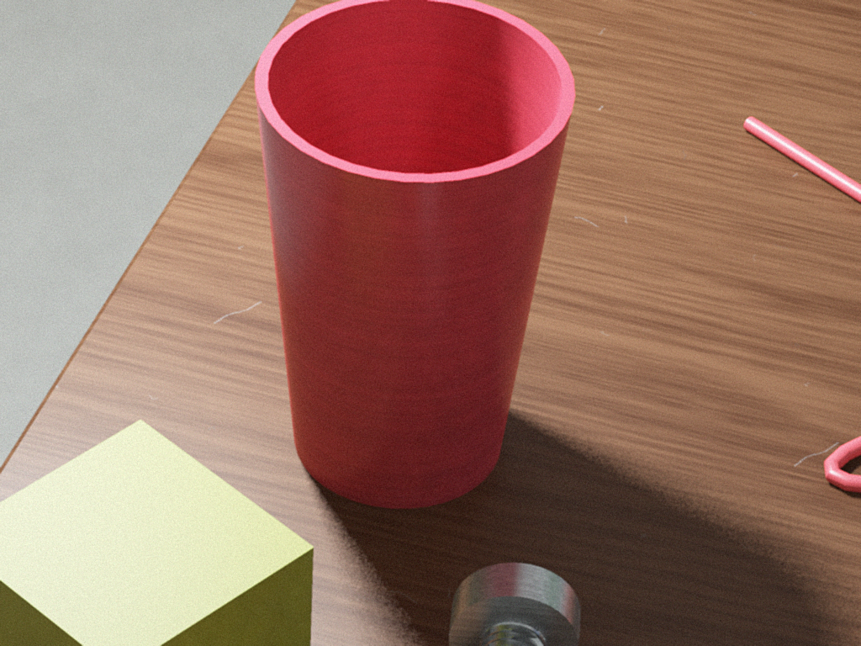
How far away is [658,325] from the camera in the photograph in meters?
0.990

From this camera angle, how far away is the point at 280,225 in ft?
2.908

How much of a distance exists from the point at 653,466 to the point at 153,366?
133 mm

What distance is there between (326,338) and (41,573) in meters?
0.108

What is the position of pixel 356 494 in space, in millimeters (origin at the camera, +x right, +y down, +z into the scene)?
(-18, 43, 930)

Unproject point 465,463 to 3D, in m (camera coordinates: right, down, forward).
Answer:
(0.009, 0.035, 0.926)

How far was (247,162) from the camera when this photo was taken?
40.80 inches

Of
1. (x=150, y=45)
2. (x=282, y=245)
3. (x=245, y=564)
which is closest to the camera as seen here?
(x=245, y=564)

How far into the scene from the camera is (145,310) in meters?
0.985

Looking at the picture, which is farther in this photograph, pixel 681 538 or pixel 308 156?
pixel 681 538

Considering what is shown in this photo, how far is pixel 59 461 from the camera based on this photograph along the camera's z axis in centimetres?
93.9

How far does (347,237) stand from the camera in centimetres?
86.8

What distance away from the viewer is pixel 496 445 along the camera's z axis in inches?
36.85

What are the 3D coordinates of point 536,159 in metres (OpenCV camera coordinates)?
(0.024, -0.038, 0.863)

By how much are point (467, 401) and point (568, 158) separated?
15.3cm

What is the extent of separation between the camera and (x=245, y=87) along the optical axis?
1.063m

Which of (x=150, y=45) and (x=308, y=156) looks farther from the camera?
(x=150, y=45)

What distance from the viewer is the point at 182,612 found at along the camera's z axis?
81.6 centimetres

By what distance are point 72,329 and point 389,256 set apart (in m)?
1.214

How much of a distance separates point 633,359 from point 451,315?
0.107 metres

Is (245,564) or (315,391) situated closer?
(245,564)

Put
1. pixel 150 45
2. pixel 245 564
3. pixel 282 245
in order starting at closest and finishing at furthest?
pixel 245 564, pixel 282 245, pixel 150 45
